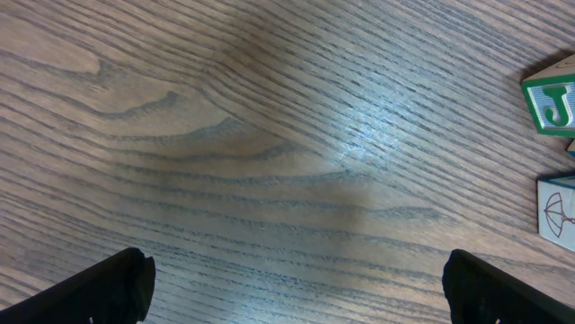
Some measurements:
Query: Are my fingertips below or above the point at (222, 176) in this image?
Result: Below.
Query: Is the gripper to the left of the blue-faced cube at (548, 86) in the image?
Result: Yes.
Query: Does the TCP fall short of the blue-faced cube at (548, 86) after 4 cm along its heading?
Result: Yes.
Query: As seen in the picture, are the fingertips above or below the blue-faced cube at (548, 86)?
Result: Below.
